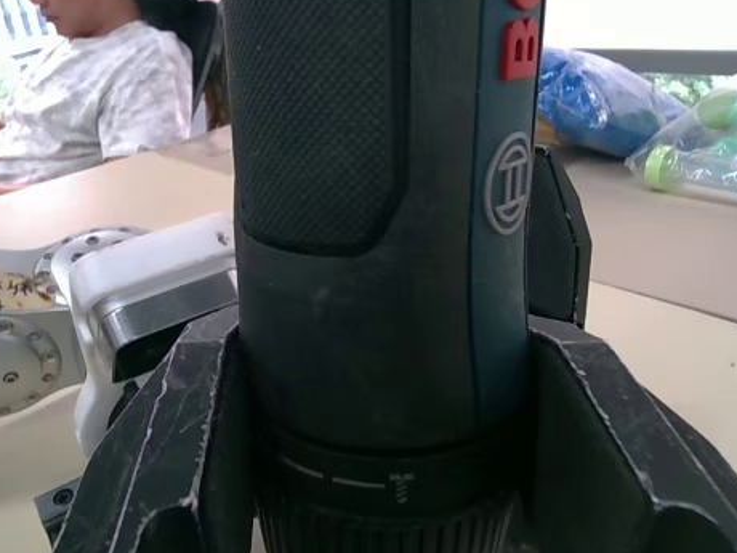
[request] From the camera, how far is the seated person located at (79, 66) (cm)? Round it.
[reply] 106 cm
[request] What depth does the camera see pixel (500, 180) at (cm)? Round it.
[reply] 7 cm
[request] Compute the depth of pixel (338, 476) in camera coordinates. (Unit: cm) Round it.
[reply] 8 cm
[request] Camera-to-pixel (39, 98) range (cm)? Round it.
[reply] 106 cm
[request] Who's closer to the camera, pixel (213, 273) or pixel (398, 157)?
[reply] Pixel (398, 157)
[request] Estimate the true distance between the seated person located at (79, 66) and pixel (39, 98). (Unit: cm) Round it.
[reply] 9 cm
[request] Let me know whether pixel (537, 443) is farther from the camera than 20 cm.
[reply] No
